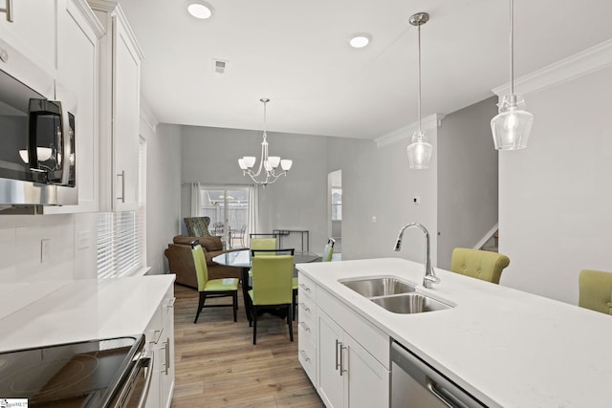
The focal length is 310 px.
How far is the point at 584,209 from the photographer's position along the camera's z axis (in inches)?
99.3

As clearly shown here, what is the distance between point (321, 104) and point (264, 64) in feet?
3.78

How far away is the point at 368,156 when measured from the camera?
5.96m

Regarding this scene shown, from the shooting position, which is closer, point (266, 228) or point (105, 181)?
point (105, 181)

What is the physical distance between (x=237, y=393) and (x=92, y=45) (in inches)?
94.6

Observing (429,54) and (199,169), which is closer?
(429,54)

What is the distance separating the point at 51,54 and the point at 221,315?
133 inches

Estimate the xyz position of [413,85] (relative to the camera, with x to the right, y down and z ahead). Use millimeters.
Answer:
(1071, -1180, 3053)

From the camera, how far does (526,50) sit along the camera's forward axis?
7.88ft

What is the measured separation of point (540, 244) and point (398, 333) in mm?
2469

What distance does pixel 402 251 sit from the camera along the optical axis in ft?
15.9

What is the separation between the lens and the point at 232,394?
2.29m

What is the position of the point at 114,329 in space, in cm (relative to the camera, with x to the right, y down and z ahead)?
(-78, 51, 125)

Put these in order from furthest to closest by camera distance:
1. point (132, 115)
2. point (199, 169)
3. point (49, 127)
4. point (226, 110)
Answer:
1. point (199, 169)
2. point (226, 110)
3. point (132, 115)
4. point (49, 127)

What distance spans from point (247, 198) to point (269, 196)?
0.57 meters

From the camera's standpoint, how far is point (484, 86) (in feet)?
10.2

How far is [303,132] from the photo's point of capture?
4957 millimetres

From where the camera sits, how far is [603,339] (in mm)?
1122

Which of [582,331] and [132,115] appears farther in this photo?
[132,115]

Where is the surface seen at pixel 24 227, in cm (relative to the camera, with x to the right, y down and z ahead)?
(-130, 11, 141)

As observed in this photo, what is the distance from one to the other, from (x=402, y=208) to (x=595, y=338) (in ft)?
12.5

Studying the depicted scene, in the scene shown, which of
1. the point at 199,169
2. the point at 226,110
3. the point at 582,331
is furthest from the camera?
the point at 199,169

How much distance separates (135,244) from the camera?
142 inches
